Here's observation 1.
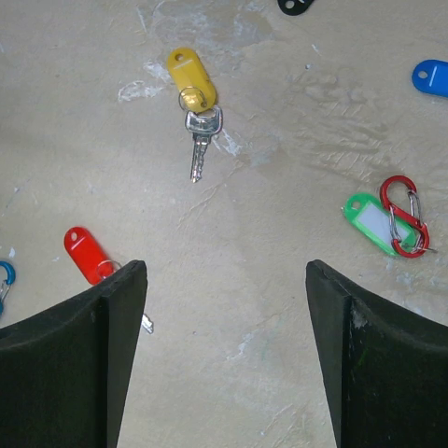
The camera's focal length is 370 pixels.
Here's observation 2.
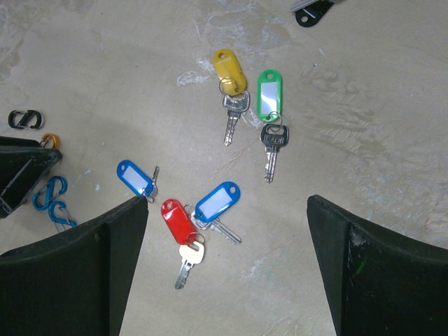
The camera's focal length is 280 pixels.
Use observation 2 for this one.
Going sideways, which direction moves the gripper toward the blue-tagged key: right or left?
left
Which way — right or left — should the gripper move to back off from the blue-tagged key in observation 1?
left
